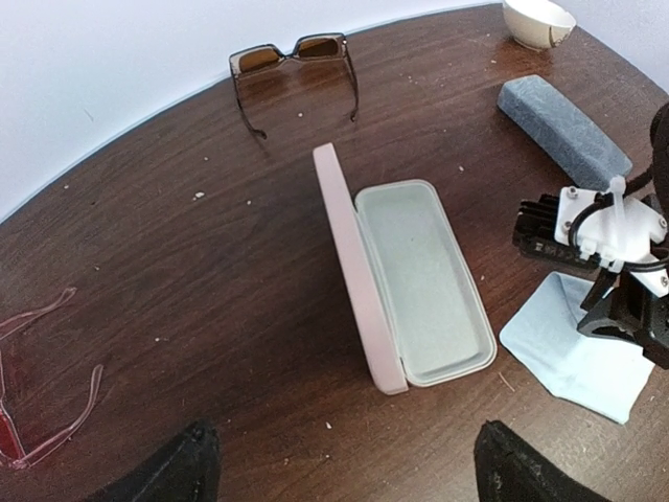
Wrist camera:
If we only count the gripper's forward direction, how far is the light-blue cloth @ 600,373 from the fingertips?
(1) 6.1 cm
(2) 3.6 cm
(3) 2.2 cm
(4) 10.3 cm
(4)
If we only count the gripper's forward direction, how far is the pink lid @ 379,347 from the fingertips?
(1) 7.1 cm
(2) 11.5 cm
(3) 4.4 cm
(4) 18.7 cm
(1)
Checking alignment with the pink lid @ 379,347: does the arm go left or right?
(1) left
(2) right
(2)
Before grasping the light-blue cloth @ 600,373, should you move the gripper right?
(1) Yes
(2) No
(1)
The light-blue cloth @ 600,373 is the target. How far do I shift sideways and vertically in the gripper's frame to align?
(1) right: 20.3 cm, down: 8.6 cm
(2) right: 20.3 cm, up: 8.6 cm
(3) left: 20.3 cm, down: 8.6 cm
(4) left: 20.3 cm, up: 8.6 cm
(1)
